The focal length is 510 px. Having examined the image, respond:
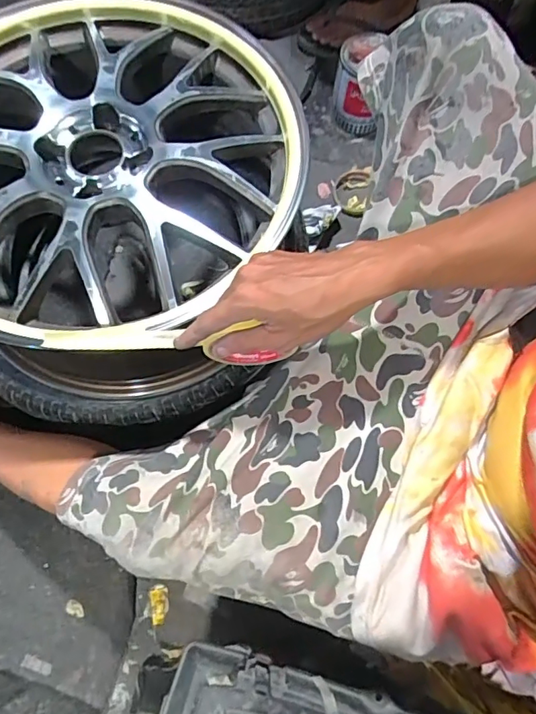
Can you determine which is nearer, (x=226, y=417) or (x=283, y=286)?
(x=283, y=286)

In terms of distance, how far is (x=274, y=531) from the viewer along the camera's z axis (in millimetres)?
471

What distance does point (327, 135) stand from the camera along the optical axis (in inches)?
37.82

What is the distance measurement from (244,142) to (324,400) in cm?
30.1

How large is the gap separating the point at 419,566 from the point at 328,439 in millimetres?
137

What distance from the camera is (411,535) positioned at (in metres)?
0.457

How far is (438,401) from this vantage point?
46.7 cm

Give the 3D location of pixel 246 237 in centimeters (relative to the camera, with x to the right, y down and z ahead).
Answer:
(-3.3, -18.0, 76.6)

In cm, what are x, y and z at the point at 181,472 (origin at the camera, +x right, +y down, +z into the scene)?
(-8.7, 11.6, 51.1)

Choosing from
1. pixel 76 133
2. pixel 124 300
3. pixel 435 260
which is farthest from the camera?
pixel 124 300

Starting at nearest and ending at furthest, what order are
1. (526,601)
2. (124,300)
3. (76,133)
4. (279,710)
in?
1. (526,601)
2. (279,710)
3. (76,133)
4. (124,300)

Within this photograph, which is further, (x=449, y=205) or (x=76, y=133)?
(x=76, y=133)

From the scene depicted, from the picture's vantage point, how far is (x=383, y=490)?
47.3cm

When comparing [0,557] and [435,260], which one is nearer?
[435,260]

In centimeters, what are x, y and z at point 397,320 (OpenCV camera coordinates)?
(12.3, -3.5, 48.5)

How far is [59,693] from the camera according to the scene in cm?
68.1

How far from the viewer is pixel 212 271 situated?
2.847 feet

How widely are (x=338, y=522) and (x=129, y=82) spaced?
21.31 inches

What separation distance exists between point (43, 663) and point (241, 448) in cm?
47.5

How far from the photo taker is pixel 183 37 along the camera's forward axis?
623 mm

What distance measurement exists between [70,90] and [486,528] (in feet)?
2.389

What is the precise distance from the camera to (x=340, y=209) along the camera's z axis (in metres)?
0.869

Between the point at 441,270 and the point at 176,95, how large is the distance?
368 millimetres
